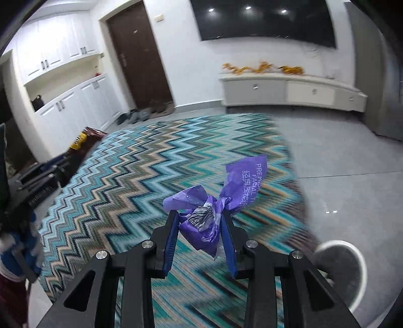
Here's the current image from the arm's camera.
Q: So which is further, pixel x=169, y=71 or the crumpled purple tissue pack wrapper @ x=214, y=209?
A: Pixel x=169, y=71 lies farther out.
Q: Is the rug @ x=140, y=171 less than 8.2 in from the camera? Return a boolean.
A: false
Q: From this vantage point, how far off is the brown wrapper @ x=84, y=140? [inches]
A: Roughly 6.8 in from the viewpoint.
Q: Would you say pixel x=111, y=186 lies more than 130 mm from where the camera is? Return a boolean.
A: true
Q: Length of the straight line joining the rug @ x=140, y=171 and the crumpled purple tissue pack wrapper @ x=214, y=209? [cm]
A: I'd say 23.9 cm.
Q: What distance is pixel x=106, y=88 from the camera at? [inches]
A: Its depth is about 72.7 in.
